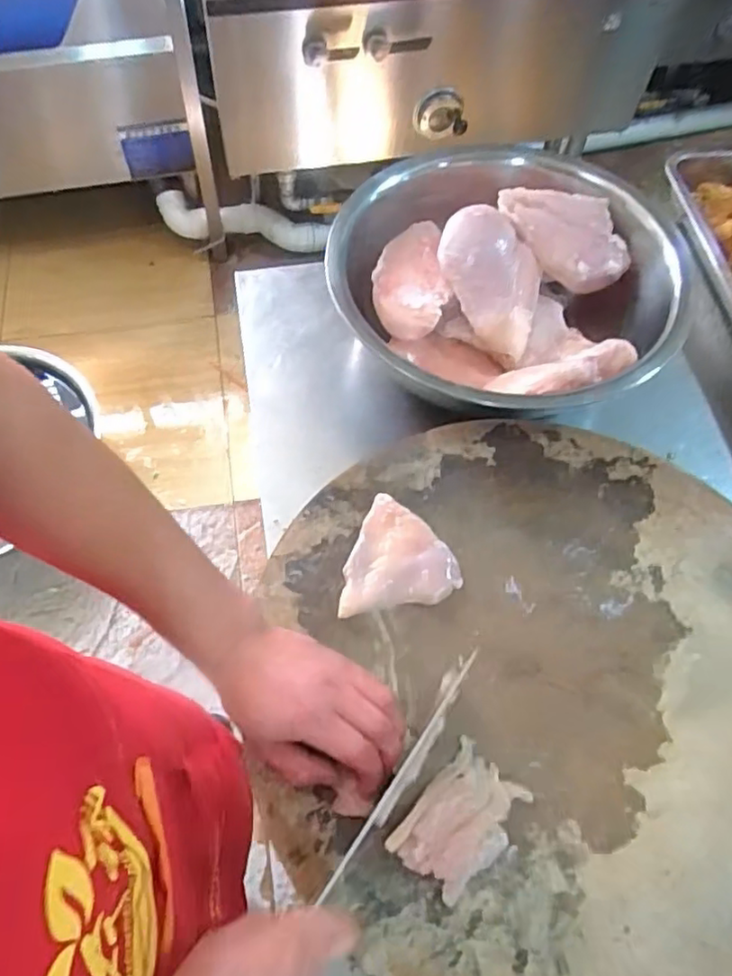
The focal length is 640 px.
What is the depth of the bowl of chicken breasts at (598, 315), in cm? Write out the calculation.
Edges: (326, 283), (690, 283)
True size ≈ 38.6 cm
Size in the image = 690 - 326 = 364 px
Distance from the camera = focal length · true size / size in the image = 640 · 38.6 / 364 = 67.9 cm
